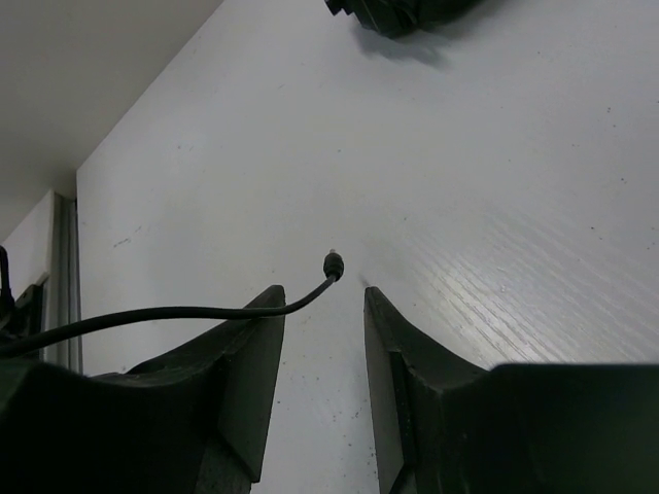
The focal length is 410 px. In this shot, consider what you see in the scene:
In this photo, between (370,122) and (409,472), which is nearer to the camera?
(409,472)

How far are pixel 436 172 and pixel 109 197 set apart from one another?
0.388m

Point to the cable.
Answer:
(154,314)

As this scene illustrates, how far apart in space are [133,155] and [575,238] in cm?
46.1

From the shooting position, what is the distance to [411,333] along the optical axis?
97 mm

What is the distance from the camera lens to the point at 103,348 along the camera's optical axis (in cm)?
31.3

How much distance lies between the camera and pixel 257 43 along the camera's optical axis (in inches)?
16.06

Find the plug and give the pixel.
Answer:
(332, 266)

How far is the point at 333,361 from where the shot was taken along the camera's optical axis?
19.1cm

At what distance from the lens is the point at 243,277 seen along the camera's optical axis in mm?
256

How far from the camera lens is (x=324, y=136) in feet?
0.902

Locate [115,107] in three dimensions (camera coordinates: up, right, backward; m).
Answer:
(0.185, -0.302, -0.543)

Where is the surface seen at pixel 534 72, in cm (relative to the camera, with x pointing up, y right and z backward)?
(8.6, 9.8, -20.0)

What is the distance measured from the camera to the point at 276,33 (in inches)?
15.51

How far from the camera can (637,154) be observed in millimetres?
156

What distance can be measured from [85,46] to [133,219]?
0.270m

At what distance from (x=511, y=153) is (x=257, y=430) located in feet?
0.524

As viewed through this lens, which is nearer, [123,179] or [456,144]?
[456,144]
